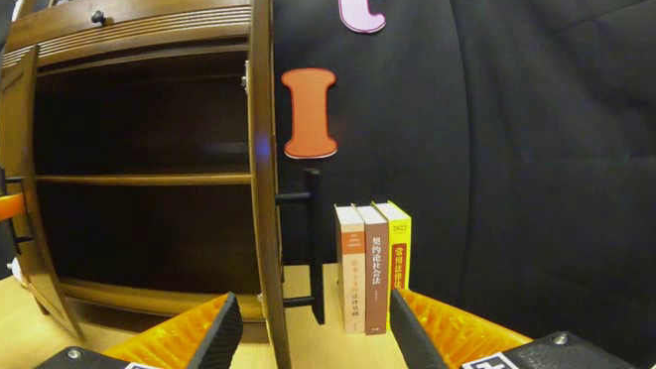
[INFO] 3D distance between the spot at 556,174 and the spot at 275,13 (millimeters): 1116
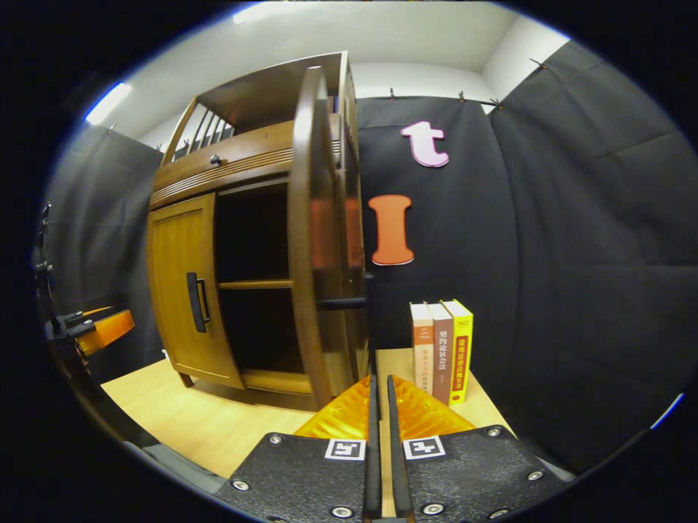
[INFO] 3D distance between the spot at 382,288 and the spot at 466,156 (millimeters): 813
